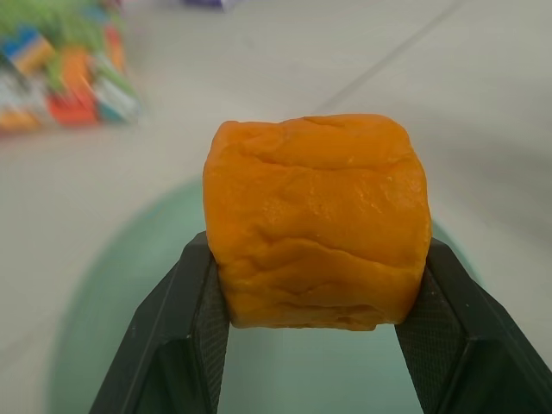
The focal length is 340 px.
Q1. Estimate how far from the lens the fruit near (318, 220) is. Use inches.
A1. 2.8 in

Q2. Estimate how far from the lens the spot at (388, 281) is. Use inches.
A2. 2.8 in

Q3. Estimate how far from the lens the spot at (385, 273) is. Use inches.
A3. 2.8 in

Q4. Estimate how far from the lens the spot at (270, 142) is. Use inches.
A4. 3.2 in

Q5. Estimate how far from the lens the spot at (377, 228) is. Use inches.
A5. 2.8 in

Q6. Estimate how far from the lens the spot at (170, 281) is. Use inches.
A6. 2.8 in

